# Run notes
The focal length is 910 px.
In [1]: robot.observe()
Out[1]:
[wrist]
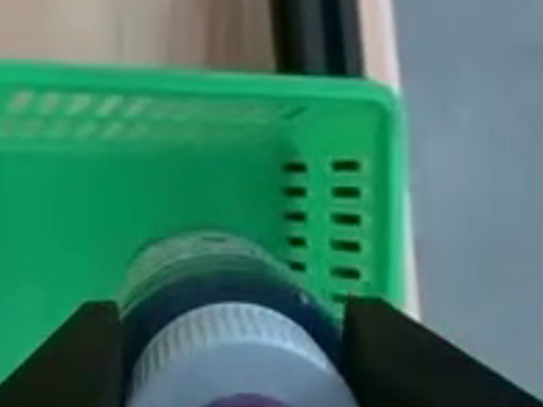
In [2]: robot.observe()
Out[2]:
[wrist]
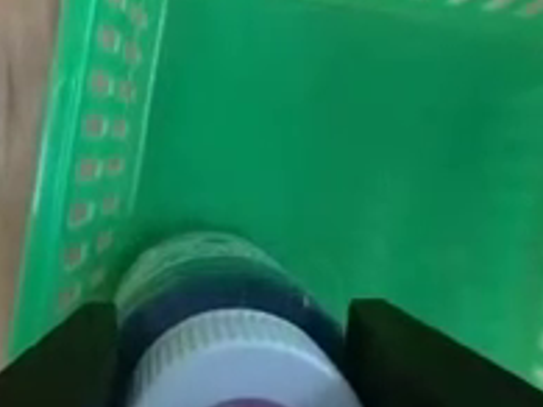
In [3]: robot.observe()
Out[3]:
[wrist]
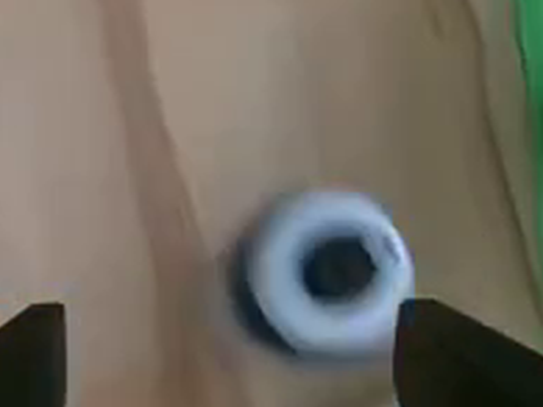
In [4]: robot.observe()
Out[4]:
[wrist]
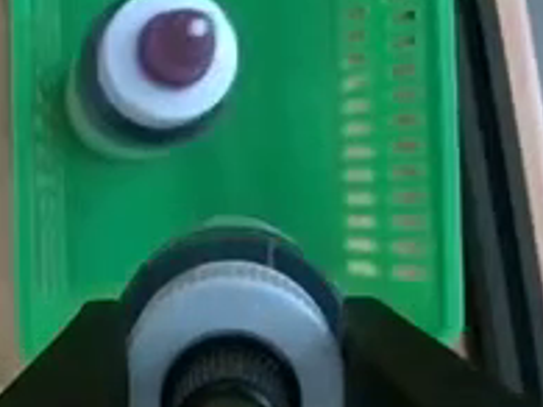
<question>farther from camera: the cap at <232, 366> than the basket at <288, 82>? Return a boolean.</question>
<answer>false</answer>
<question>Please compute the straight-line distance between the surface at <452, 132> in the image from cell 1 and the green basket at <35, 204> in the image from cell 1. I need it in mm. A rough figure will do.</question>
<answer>1080 millimetres</answer>
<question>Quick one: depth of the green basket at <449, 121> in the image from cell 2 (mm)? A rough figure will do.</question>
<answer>192 millimetres</answer>
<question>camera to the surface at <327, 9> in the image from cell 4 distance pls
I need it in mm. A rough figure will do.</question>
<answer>288 millimetres</answer>
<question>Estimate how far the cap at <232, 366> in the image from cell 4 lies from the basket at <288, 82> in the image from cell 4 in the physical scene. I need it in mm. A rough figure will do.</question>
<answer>196 millimetres</answer>
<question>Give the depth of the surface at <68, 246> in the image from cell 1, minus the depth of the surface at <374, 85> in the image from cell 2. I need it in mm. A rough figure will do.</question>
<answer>59 millimetres</answer>
